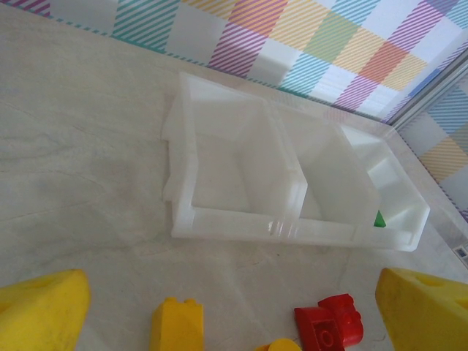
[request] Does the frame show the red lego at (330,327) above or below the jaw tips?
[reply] Below
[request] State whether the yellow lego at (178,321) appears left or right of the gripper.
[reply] Left
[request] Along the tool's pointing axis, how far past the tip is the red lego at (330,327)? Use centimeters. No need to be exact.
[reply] 12 centimeters
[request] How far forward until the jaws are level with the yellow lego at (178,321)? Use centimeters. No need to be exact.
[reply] 7 centimeters
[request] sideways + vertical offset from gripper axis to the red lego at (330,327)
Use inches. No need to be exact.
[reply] Right: 4 inches, down: 7 inches
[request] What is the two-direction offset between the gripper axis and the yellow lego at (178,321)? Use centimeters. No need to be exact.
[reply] Left: 4 centimeters, down: 11 centimeters
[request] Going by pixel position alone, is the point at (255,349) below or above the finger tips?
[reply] Below
